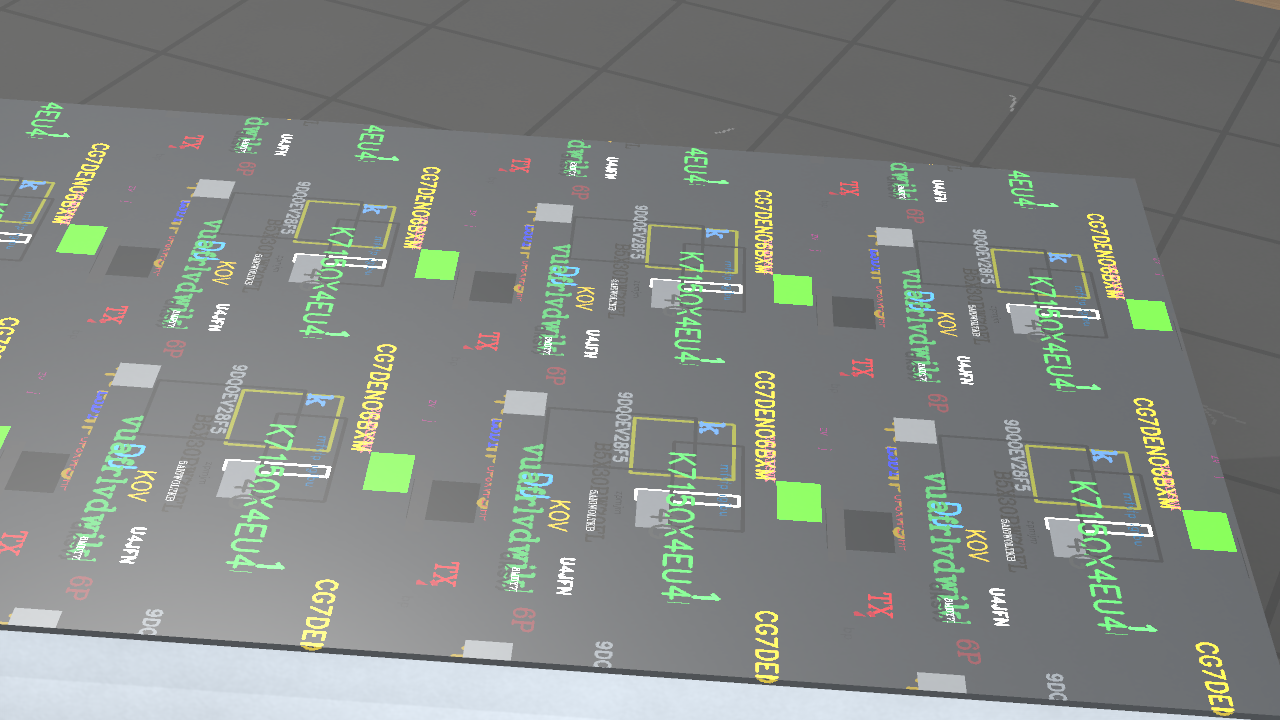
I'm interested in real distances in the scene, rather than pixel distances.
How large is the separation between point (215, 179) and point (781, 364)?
10.7 centimetres

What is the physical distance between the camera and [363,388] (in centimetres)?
33.7

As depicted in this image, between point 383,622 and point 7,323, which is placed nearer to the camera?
point 383,622

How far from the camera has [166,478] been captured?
1.035 feet

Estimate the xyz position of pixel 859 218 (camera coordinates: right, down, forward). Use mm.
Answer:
(38, -24, 389)

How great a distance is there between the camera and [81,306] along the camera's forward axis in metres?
0.351

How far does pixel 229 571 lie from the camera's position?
0.299m

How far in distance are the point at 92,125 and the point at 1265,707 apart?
0.226 metres

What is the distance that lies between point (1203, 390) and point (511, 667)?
15.3cm

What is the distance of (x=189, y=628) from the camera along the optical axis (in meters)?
0.289

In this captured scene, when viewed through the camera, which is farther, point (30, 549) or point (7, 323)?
point (7, 323)

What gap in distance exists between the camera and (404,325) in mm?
352

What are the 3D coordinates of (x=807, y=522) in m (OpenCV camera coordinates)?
(0.023, 0.023, 0.315)

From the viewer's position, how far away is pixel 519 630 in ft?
0.959

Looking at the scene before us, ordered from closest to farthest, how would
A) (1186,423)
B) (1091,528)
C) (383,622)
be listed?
1. (383,622)
2. (1091,528)
3. (1186,423)

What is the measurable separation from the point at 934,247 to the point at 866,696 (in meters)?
0.113

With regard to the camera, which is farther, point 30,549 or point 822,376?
point 822,376

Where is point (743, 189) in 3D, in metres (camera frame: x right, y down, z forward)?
(0.018, -0.030, 0.395)

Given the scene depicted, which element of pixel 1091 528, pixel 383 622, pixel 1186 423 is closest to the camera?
pixel 383 622

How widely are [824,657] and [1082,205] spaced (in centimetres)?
13.6

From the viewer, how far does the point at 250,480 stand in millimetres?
316

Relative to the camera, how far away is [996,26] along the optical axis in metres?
0.510

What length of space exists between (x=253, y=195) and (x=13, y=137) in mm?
47
